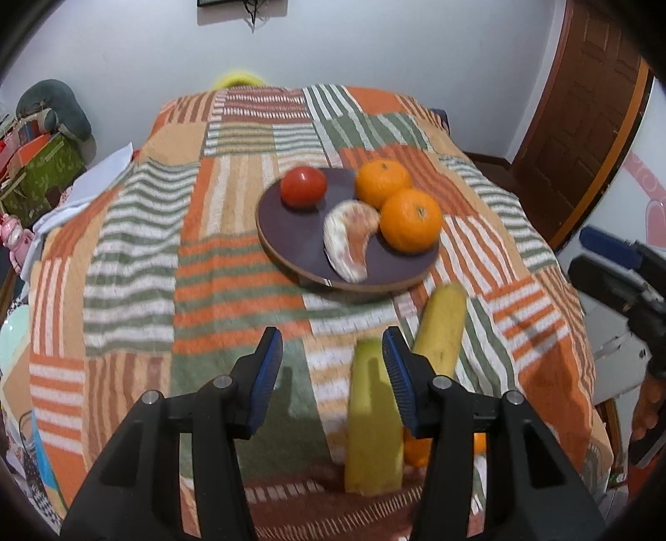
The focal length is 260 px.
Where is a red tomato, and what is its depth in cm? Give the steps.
Pixel: (303, 186)
Edge pixels: (279, 187), (327, 187)
Apparent span = 327 − 279 = 48 px
True span ≈ 5.0 cm
Distance from the camera = focal length × true span ÷ apparent span = 260 × 5.0 ÷ 48 = 27.1 cm
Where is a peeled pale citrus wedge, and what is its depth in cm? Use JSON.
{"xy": [347, 237], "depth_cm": 22.6}
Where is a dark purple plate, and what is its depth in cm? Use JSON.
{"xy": [291, 232], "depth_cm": 24.4}
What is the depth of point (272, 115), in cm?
43.6
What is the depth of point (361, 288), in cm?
19.9
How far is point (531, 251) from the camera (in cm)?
30.0
